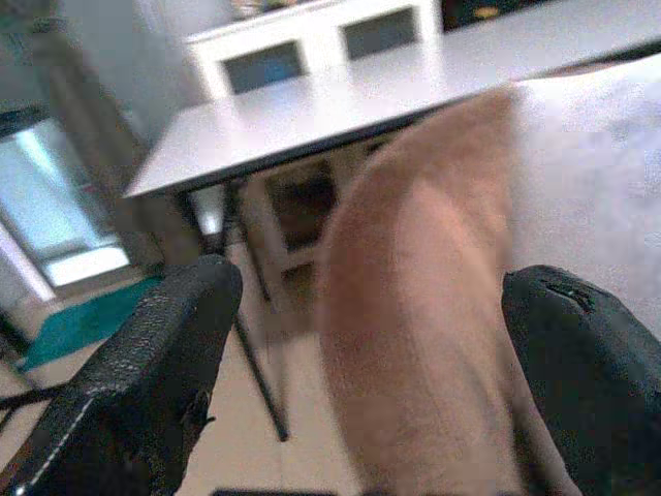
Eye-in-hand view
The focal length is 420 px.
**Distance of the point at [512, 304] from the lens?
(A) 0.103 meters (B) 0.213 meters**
A

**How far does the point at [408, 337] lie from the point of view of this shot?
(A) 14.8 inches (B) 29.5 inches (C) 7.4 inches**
A

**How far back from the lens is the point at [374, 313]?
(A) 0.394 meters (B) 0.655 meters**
A

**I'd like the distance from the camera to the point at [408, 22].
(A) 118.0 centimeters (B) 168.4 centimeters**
A

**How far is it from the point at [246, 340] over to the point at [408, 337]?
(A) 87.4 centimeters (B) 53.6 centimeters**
B

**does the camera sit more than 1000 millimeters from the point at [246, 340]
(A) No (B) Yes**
A

